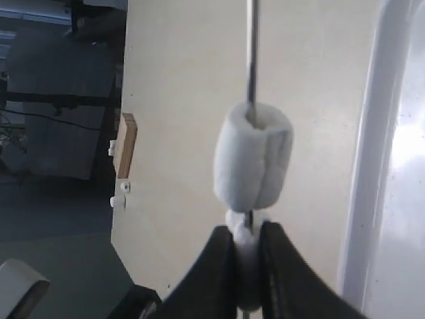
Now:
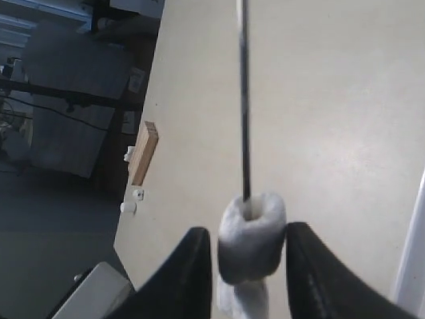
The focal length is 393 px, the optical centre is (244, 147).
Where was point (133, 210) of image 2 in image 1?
[123, 204]
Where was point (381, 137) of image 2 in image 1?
[324, 90]
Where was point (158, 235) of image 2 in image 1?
[146, 224]
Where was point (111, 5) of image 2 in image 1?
[85, 2]
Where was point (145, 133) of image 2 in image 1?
[124, 125]
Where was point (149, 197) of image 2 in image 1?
[136, 189]
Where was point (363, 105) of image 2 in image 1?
[306, 62]
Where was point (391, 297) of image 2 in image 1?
[342, 248]
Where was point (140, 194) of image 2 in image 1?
[127, 187]
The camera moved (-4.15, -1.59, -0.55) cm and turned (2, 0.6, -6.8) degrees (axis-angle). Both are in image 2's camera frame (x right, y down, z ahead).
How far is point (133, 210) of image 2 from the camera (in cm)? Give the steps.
In image 1: (123, 204)
Lens distortion: small
Without the rotation = (123, 204) rotated by (-2, -0.6, 6.8) degrees = (111, 203)
Disparity in x = 111 - 133 = -22 px
Pixels from centre = 111 - 244 = -133 px
Depth = (focal length * move right - pixels from centre * move ahead) / disparity = (393 * (-4.15) - (-133) * (-0.55)) / (-22) = (-1630.95 - 73.15) / (-22) = -1704.1 / (-22) = 77.5 cm
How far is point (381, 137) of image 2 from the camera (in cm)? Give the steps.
In image 1: (324, 90)
Lens distortion: small
Without the rotation = (324, 90) rotated by (-2, -0.6, 6.8) degrees = (325, 114)
Disparity in x = 325 - 381 = -56 px
Pixels from centre = 325 - 244 = 81 px
Depth = (focal length * move right - pixels from centre * move ahead) / disparity = (393 * (-4.15) - 81 * (-0.55)) / (-56) = (-1630.95 - (-44.55)) / (-56) = -1586.4 / (-56) = 28.3 cm
